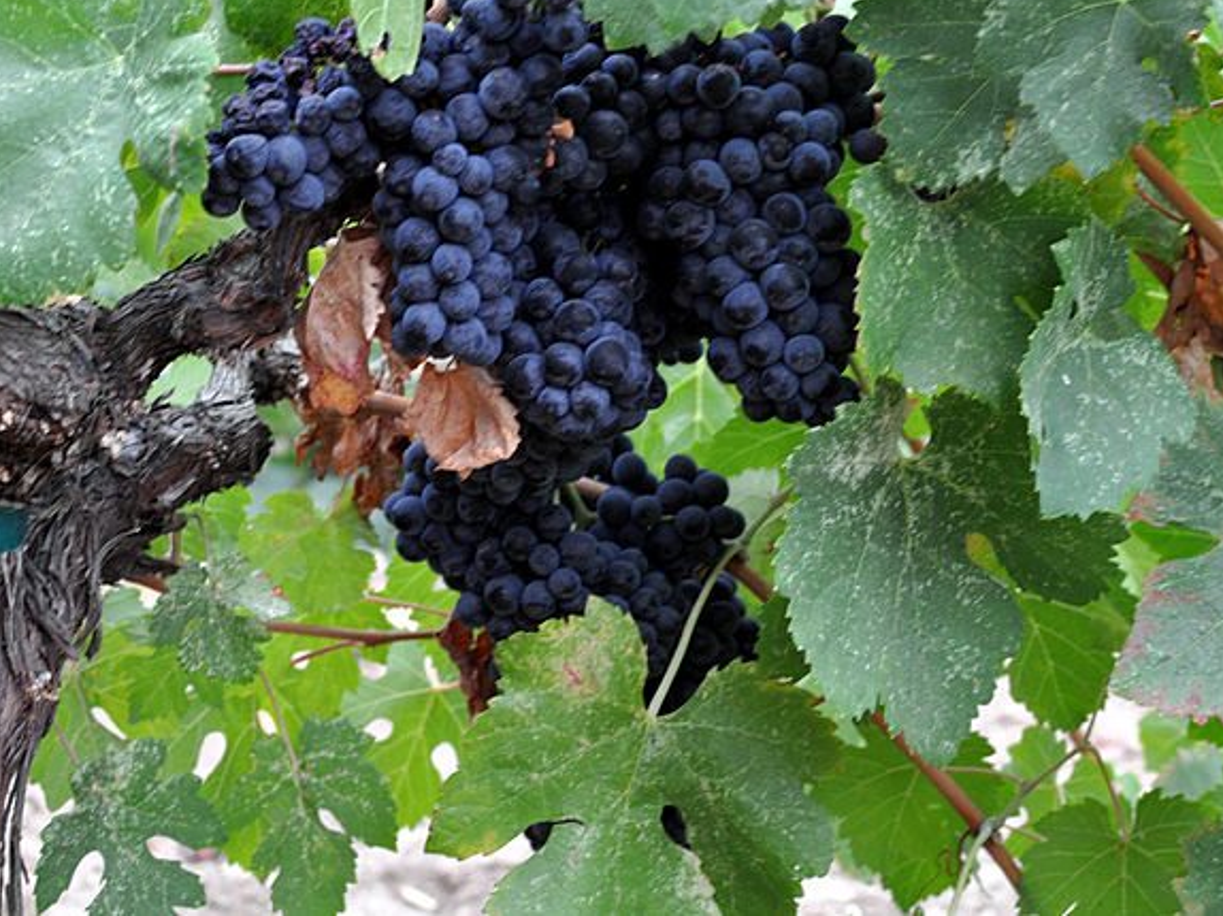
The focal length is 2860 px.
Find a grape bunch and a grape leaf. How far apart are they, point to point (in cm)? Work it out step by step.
Grape bunch: at (580, 561), depth ≈ 91.2 cm
Grape leaf: at (921, 559), depth ≈ 83.0 cm
Difference across the image ≈ 10.0 cm
Depth difference = 91.2 - 83.0 = 8.2 cm
Straight-line distance = sqrt(difference across the image^2 + depth difference^2) = sqrt(10.0^2 + 8.2^2) = 12.9 cm
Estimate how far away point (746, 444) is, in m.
1.039
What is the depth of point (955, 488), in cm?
84.3
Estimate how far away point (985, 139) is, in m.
0.807
